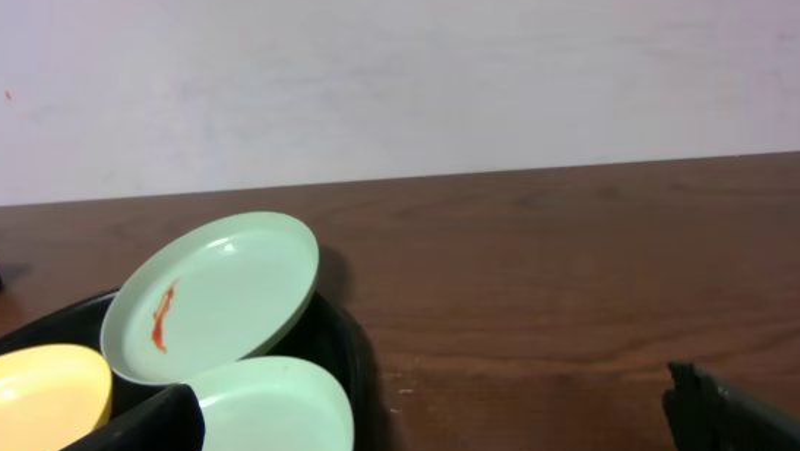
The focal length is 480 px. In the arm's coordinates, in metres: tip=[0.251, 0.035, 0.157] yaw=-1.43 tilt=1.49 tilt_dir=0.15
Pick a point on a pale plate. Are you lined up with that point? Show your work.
Pale plate: pixel (236, 270)
Spot straight below the gripper: below the picture
Offset right in the picture: about -0.185 m
Offset up in the picture: about 0.289 m
Picture right, in the arm's axes = (cos(yaw), sin(yaw)) = (cos(-1.43), sin(-1.43)) = (0.140, -0.990)
Picture up, in the arm's axes = (-sin(yaw), cos(yaw)) = (0.990, 0.140)
Move = offset right * picture right + offset up * picture up = -0.185 * (0.140, -0.990) + 0.289 * (0.990, 0.140) = (0.260, 0.224) m
Goal = tip + move = (0.251, 0.035) + (0.260, 0.224) = (0.511, 0.259) m
Distance to move = sqrt(0.260^2 + 0.224^2) = 0.343 m
Lined up (within 0.02 m)? 0.343 >= 0.02, so no
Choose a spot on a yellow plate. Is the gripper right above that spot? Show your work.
Yellow plate: pixel (34, 394)
Spot straight below the gripper: below the picture
Offset right in the picture: about -0.313 m
Offset up in the picture: about 0.183 m
Picture right, in the arm's axes = (cos(yaw), sin(yaw)) = (cos(-1.43), sin(-1.43)) = (0.140, -0.990)
Picture up, in the arm's axes = (-sin(yaw), cos(yaw)) = (0.990, 0.140)
Move = offset right * picture right + offset up * picture up = -0.313 * (0.140, -0.990) + 0.183 * (0.990, 0.140) = (0.137, 0.335) m
Goal = tip + move = (0.251, 0.035) + (0.137, 0.335) = (0.388, 0.370) m
Distance to move = sqrt(0.137^2 + 0.335^2) = 0.362 m
Lined up (within 0.02 m)? 0.362 >= 0.02, so no
